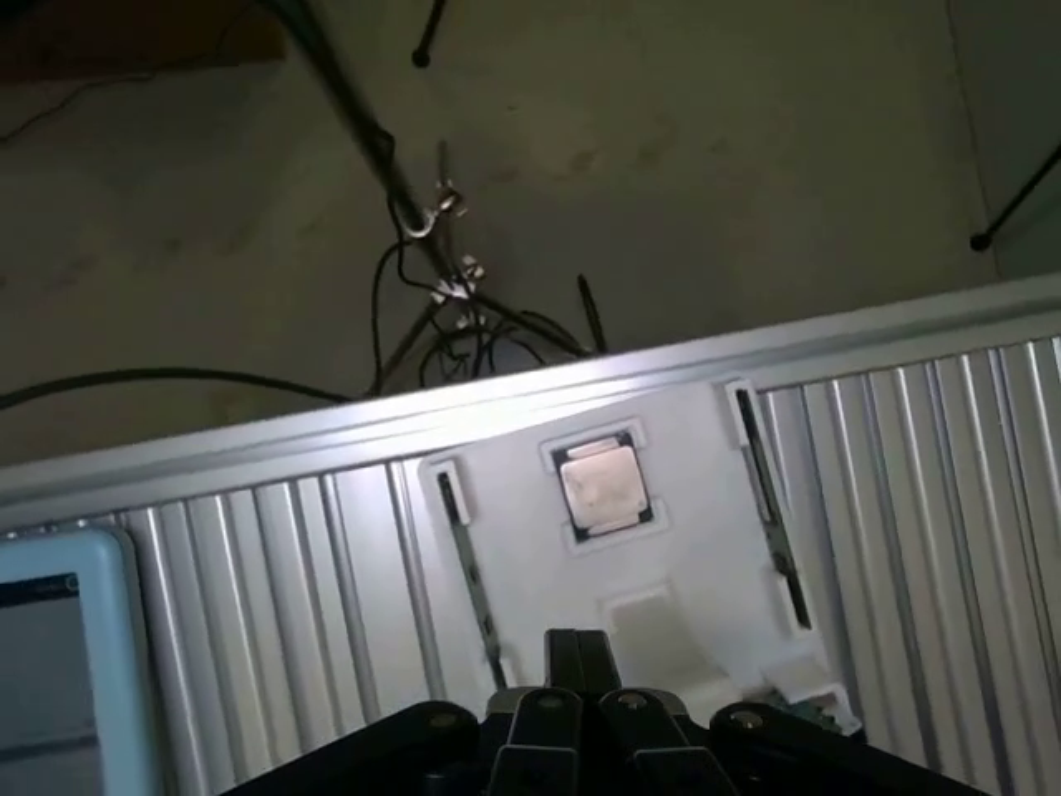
Question: Find the true width of the square silver processor chip near (605, 496).
Answer: 4.3 cm

Question: Estimate the camera's range to the square silver processor chip near (605, 496).
Answer: 35.8 cm

